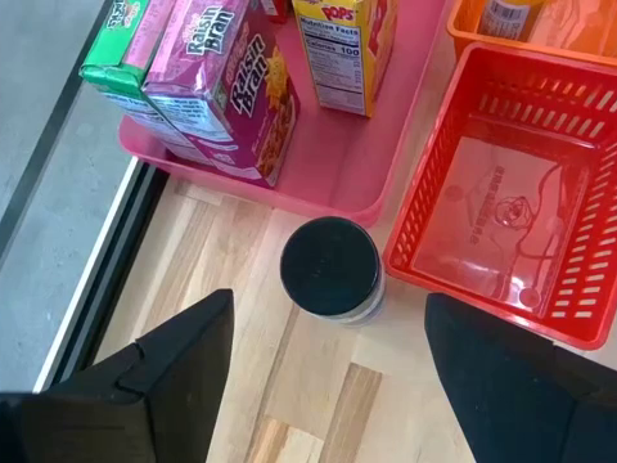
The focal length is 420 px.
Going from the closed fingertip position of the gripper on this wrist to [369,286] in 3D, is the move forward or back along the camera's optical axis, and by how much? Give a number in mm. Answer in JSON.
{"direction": "forward", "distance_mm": 69}

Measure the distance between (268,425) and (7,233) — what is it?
4.791 ft

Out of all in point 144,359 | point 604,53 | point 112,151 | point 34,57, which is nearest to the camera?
point 144,359

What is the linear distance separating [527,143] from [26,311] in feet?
4.73

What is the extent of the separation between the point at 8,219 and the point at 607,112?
1.63 meters

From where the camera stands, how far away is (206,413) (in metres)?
0.08

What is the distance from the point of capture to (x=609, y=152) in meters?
0.27

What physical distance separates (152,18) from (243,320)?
7.78 inches

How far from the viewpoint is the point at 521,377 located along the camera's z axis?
70 millimetres

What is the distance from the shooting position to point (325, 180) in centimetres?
31.2

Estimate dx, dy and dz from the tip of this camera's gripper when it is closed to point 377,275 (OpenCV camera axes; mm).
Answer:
(23, -1, 71)

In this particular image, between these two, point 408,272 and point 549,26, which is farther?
point 549,26

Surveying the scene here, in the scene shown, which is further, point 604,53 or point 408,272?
point 604,53

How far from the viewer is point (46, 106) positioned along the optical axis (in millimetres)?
1453

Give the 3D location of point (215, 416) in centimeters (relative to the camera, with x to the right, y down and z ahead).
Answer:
(-2.0, 4.0, 9.0)

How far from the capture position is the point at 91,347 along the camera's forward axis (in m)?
0.30

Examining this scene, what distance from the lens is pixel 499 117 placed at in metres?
0.30

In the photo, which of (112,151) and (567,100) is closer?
(567,100)

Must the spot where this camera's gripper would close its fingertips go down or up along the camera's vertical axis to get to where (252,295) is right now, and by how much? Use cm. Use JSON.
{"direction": "down", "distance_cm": 2.6}

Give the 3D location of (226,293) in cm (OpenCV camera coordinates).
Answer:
(-2.1, 1.6, 10.4)

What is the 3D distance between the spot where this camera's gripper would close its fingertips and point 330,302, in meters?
0.07

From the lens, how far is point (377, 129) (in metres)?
0.32

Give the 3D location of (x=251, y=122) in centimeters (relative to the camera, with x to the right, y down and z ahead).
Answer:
(-3.5, -6.6, 25.2)

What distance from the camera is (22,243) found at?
4.335 feet

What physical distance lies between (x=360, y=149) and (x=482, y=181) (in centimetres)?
8.8

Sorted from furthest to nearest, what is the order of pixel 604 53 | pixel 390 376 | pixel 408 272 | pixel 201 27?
pixel 604 53, pixel 390 376, pixel 408 272, pixel 201 27

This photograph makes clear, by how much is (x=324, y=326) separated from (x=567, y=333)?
141 millimetres
